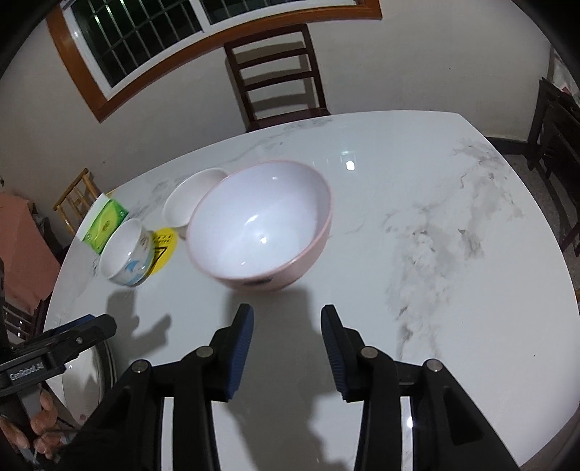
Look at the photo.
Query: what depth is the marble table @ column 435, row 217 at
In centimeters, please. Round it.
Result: 24 centimetres
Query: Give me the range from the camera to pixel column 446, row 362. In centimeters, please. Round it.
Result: 16 centimetres
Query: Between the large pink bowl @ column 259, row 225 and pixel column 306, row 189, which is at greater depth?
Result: the large pink bowl @ column 259, row 225
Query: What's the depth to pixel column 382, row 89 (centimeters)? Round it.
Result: 80 centimetres
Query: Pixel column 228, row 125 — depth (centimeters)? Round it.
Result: 98 centimetres
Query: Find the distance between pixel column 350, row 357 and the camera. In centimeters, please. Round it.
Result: 8 centimetres
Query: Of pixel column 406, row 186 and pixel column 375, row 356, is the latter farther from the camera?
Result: no
